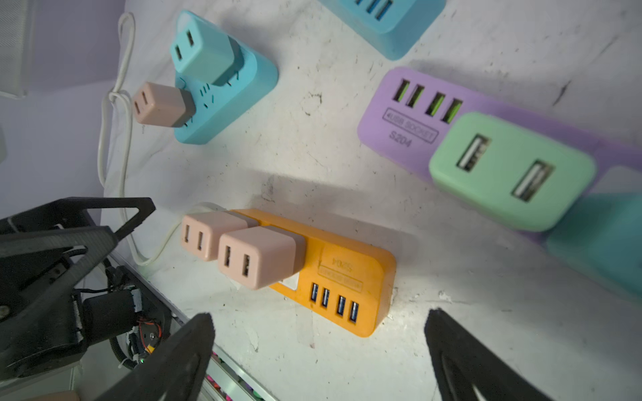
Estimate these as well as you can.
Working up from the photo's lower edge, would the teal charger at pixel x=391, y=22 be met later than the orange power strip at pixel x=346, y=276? yes
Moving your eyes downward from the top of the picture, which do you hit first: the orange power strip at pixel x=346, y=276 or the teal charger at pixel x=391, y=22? the teal charger
